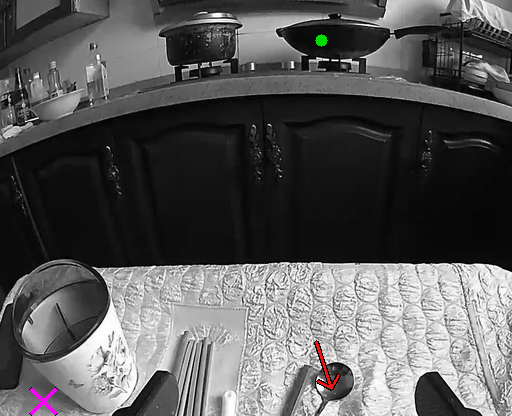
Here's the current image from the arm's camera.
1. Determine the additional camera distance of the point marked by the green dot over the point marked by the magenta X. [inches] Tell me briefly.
Approximately 22.2 inches.
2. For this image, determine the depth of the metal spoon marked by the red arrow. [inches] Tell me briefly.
Depth: 11.2 inches.
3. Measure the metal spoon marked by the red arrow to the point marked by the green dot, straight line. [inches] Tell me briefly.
35.4 inches
